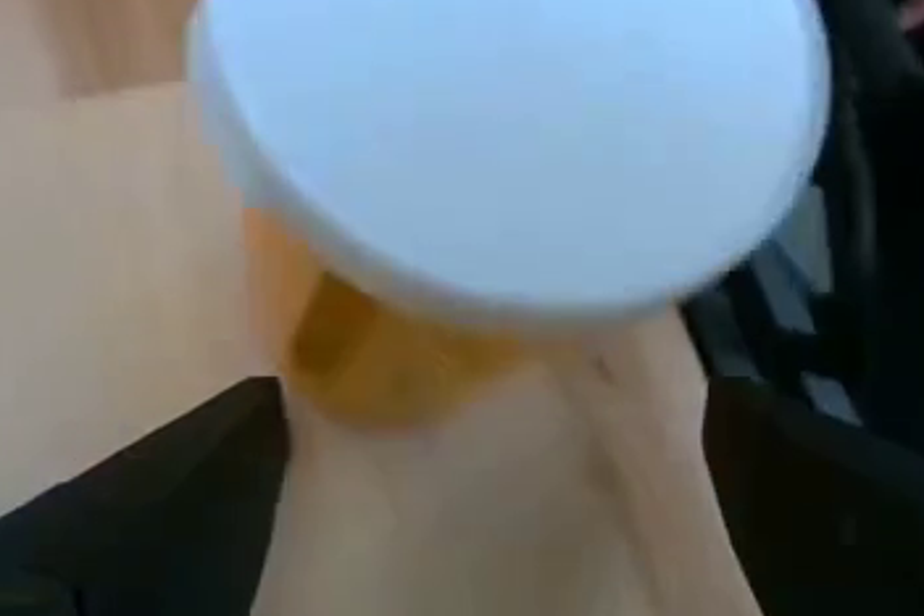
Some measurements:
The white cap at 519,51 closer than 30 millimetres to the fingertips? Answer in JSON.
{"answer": false}

